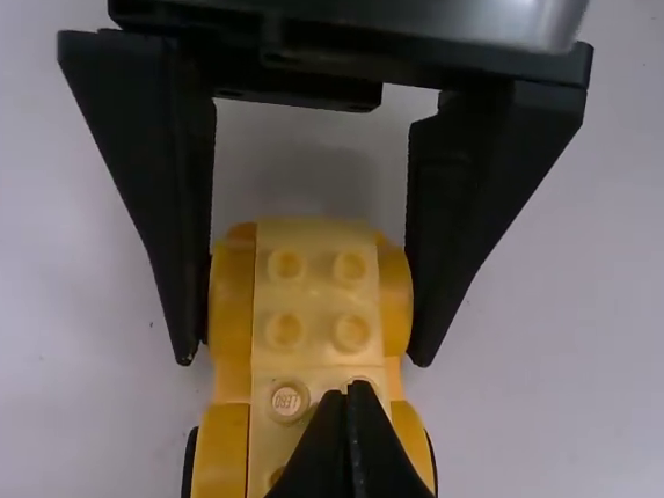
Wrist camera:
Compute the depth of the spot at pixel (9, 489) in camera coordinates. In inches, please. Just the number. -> 4.6
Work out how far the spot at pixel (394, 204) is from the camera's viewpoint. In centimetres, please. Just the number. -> 17.1
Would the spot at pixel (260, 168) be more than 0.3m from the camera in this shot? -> No
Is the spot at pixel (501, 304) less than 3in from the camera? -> No
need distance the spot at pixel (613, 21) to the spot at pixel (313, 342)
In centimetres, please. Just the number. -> 25.9
